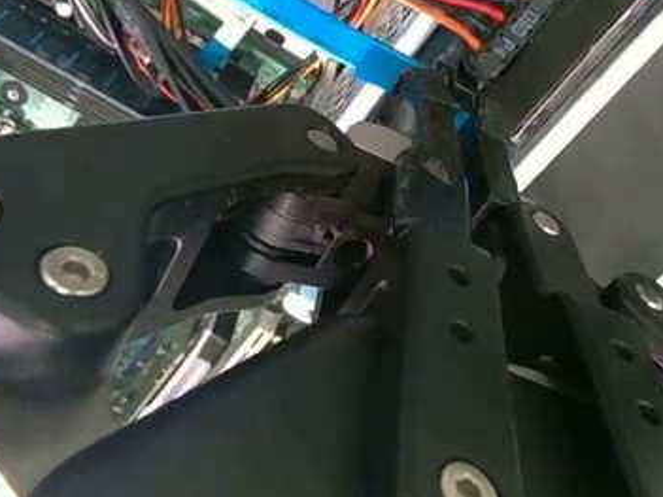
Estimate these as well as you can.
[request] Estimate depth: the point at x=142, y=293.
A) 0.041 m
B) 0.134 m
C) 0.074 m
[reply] C)
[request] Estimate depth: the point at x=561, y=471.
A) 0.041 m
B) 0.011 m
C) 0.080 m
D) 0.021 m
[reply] C)
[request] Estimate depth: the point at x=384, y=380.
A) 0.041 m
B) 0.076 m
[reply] B)
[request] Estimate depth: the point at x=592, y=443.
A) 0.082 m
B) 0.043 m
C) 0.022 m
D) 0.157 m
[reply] A)
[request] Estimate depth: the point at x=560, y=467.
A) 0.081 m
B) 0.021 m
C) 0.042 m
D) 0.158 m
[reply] A)
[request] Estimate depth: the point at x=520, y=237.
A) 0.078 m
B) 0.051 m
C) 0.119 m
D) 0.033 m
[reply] C)
